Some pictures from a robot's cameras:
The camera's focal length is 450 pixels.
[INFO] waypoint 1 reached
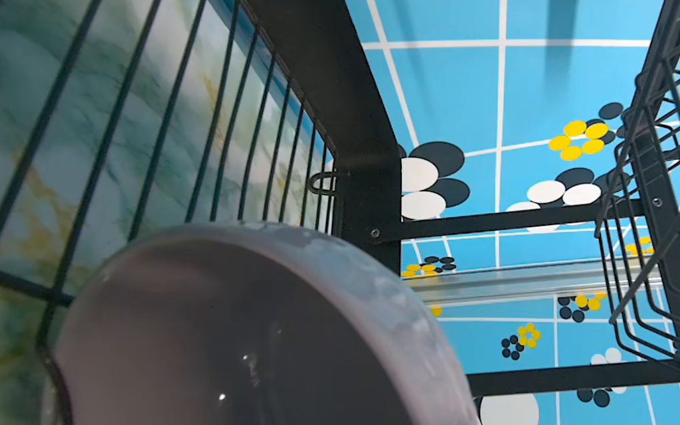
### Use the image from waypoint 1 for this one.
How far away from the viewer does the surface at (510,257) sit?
The surface at (510,257) sits about 0.57 m away.

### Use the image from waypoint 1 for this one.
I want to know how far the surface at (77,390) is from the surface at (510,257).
I get 0.53 m.

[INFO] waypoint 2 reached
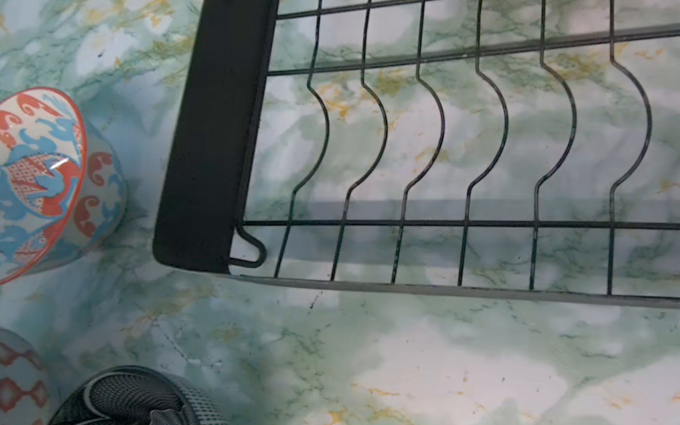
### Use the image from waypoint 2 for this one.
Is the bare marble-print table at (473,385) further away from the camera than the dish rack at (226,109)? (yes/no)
No.

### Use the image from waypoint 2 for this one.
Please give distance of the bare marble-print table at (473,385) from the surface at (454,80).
Roughly 0.17 m.

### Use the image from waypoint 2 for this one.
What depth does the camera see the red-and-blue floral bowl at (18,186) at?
0.39 m or so.

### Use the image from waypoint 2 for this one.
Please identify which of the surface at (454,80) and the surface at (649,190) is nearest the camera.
The surface at (649,190) is nearer.

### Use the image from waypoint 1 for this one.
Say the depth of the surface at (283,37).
It's 0.26 m away.

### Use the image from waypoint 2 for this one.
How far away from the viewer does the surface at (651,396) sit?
About 0.18 m.

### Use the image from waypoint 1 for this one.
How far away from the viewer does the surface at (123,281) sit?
About 0.12 m from the camera.

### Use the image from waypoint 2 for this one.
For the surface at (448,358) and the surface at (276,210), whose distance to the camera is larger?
I think the surface at (276,210).

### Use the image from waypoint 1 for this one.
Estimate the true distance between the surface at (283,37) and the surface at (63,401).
Looks like 0.19 m.

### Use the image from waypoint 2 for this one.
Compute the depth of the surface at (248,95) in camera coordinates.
Looks like 0.29 m.

